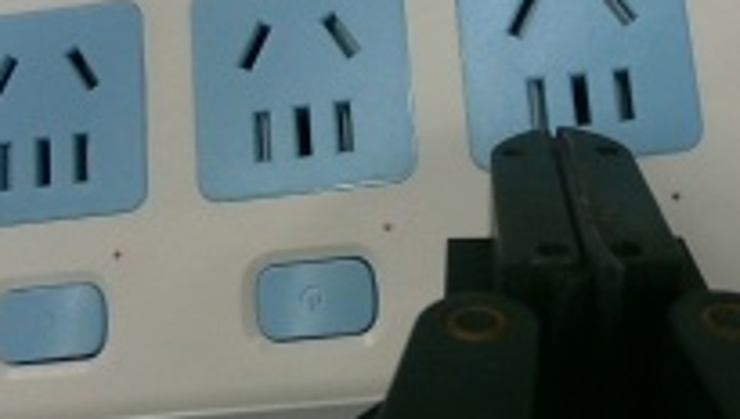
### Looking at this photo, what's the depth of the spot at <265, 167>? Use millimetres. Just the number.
122

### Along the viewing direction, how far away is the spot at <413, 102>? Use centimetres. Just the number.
11.7

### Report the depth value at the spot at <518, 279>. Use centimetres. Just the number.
7.6

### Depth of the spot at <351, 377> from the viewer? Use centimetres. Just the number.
11.8

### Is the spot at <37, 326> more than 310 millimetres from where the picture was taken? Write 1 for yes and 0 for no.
0

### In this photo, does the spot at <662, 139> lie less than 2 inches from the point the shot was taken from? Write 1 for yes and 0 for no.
0

